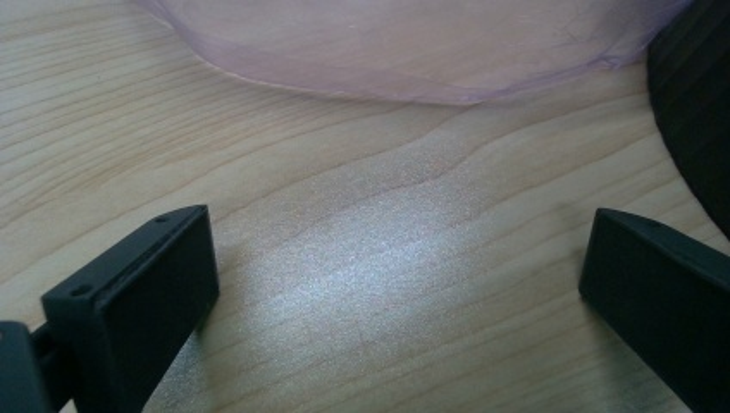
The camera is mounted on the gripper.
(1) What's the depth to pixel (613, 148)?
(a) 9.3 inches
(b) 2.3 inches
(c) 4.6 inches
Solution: (c) 4.6 inches
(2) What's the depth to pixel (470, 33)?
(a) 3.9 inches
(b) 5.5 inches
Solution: (b) 5.5 inches
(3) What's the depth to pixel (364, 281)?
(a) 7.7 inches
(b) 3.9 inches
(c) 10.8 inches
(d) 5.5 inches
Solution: (b) 3.9 inches
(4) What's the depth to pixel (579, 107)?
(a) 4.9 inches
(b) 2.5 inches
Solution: (a) 4.9 inches
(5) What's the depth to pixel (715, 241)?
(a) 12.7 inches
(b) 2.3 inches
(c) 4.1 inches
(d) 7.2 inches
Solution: (c) 4.1 inches
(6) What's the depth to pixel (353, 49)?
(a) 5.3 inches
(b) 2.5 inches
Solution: (a) 5.3 inches
